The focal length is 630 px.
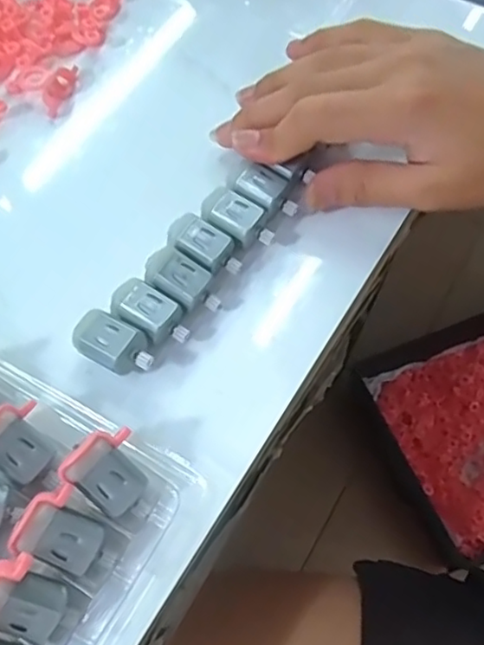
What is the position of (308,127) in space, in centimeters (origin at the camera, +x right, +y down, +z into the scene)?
(2.8, -8.1, 26.6)

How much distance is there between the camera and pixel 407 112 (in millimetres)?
250

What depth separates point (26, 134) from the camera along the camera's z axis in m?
0.32

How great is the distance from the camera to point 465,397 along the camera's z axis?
1.06m

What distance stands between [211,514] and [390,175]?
0.16 metres

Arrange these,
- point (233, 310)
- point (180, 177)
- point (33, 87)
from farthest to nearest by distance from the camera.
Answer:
point (33, 87)
point (180, 177)
point (233, 310)

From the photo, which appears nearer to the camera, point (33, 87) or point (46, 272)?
point (46, 272)

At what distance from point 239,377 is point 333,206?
91mm

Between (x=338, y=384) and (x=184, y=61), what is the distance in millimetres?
689

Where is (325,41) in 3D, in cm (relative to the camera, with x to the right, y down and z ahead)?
(4.0, -13.4, 30.9)

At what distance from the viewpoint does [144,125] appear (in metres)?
0.33

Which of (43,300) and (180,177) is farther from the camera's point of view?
(180,177)

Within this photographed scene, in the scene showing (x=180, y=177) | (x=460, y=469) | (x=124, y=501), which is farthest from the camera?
(x=460, y=469)

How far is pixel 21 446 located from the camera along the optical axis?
225 mm

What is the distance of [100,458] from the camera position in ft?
0.71

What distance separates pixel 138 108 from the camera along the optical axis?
33.1 cm

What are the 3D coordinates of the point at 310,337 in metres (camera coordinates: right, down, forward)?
(0.029, 0.006, 0.270)

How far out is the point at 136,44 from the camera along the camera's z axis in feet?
1.17

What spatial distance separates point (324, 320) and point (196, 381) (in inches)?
2.44

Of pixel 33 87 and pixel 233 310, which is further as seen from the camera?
pixel 33 87

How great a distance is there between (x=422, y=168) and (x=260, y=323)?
0.309ft

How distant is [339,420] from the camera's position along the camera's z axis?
3.165 ft

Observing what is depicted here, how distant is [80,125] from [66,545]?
21.3cm
